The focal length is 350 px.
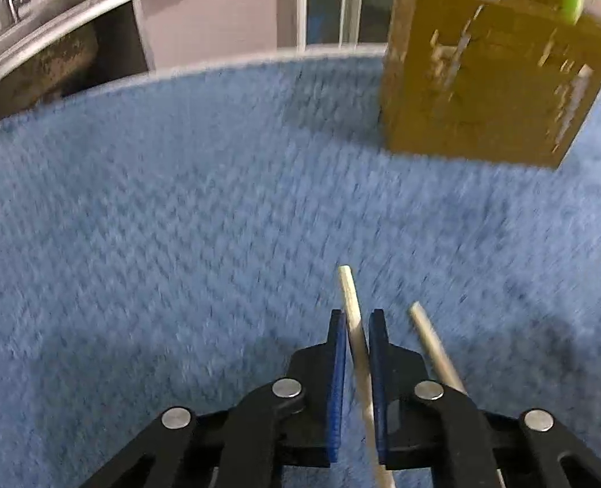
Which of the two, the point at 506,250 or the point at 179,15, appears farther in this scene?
the point at 179,15

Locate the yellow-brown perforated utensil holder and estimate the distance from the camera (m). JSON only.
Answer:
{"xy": [489, 75], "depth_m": 0.182}

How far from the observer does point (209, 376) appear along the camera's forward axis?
0.17 metres

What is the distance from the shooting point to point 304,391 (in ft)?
0.25

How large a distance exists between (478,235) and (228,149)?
0.19m

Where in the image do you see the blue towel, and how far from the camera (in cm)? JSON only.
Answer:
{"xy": [155, 225], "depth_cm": 22.1}

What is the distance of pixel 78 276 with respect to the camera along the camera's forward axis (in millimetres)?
202

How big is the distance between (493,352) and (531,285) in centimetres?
5.4

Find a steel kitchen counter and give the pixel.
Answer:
(87, 5)

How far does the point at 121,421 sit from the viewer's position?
153 mm

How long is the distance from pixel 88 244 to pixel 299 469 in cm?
19.1

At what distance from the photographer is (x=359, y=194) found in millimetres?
227

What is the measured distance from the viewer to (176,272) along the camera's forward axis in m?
0.20

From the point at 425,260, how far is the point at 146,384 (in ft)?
0.56

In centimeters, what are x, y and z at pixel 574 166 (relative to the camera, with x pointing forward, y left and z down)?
(23.9, -23.9, -6.9)

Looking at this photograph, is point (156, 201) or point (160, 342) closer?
point (160, 342)

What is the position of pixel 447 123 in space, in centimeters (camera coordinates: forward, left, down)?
(21.9, -9.9, -8.3)

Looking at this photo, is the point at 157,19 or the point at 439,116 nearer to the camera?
the point at 439,116

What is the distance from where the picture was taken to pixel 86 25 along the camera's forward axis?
0.64m

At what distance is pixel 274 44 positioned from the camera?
1.19 metres
